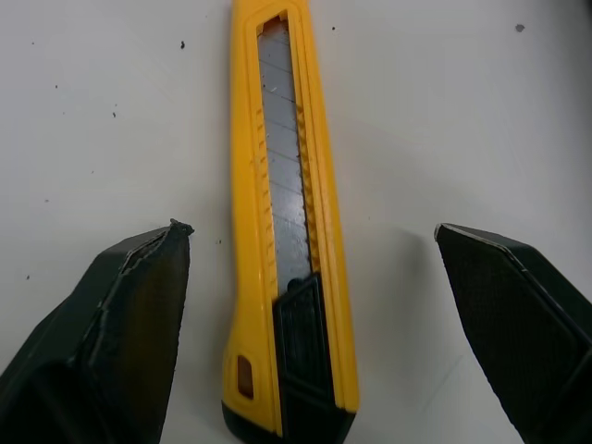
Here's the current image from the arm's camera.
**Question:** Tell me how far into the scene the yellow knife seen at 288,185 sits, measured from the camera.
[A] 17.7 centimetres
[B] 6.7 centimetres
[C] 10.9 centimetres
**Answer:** [C] 10.9 centimetres

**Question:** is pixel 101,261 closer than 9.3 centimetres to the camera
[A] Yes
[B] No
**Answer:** [A] Yes

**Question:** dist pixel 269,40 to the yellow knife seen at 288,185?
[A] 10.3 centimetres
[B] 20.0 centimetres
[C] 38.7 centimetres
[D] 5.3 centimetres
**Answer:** [D] 5.3 centimetres

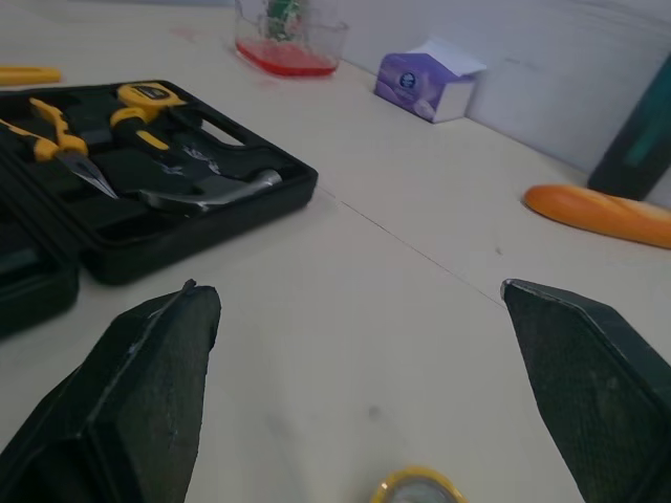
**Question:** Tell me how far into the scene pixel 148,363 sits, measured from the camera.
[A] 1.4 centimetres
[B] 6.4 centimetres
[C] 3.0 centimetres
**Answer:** [B] 6.4 centimetres

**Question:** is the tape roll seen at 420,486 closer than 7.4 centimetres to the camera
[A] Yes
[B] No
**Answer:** [B] No

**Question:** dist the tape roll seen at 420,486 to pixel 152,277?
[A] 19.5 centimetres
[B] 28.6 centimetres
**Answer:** [A] 19.5 centimetres

